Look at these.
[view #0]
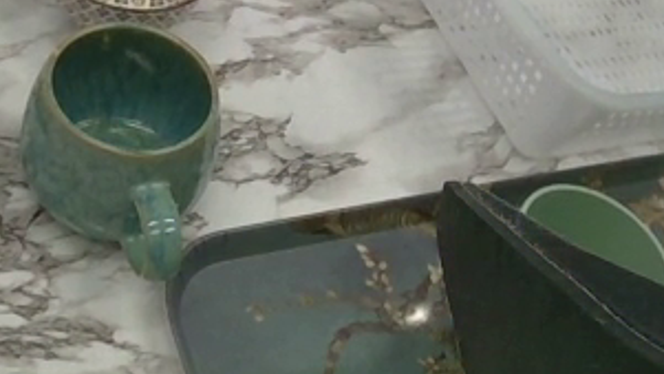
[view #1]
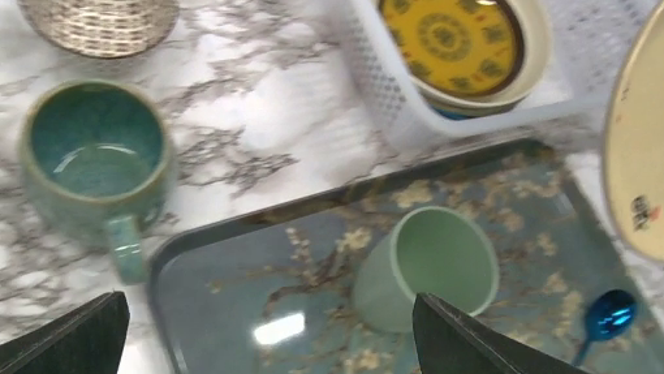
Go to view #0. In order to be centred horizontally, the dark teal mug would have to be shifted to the right.
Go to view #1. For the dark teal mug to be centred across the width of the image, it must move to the right.
